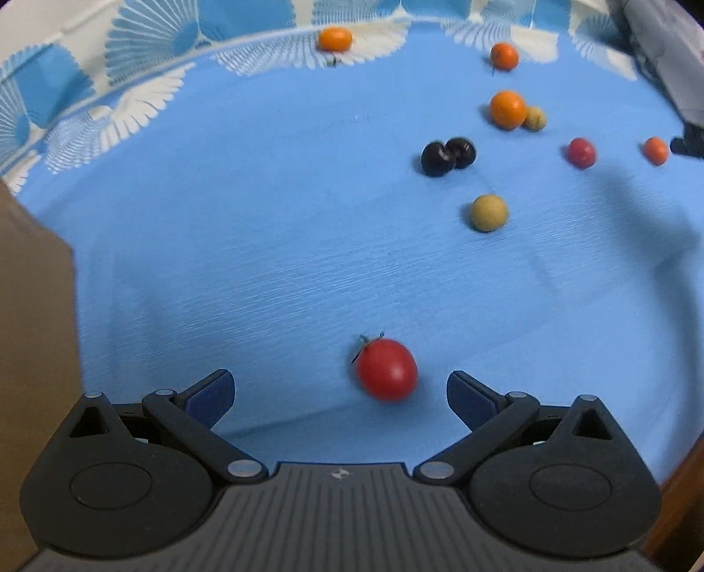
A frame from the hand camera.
The big orange fruit at (x=507, y=109) sits 9.6 inches from the camera.
Given the blue cloth at (x=264, y=229) and the red cherry tomato at (x=386, y=368), the farther one from the lens is the blue cloth.
The straight-line distance between the spot at pixel (x=546, y=272) and the blue cloth at (x=264, y=229) is 8.0 inches.
The spot at pixel (x=209, y=409) sits 4.3 inches from the camera.
The range from the camera to the tan fruit at (x=489, y=212) is 8.1 inches.
Straight-line distance, the red cherry tomato at (x=386, y=368) to the tan fruit at (x=489, y=212): 5.1 inches.
In camera coordinates, the spot at pixel (x=228, y=274) has a depth of 8.2 inches.
From the big orange fruit at (x=507, y=109) to the spot at pixel (x=228, y=274) it is 11.2 inches.
